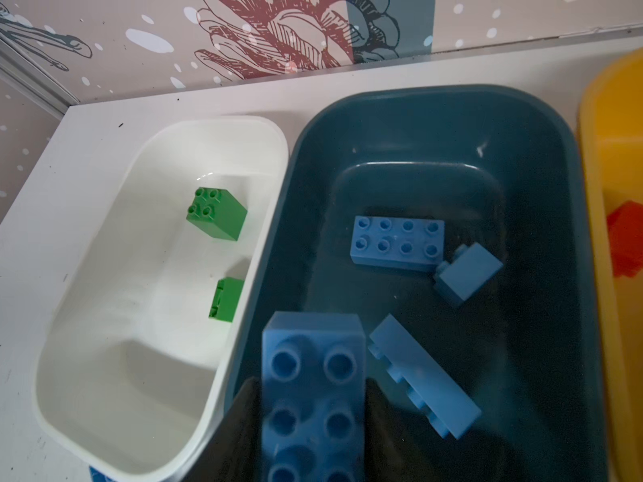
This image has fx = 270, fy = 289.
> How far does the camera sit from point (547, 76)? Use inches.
around 9.4 in
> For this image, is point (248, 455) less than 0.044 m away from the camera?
no
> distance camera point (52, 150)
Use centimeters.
around 42.0 cm
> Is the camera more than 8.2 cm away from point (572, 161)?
yes
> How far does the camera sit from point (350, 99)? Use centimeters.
around 20.0 cm
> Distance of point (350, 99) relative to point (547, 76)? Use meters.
around 0.181 m
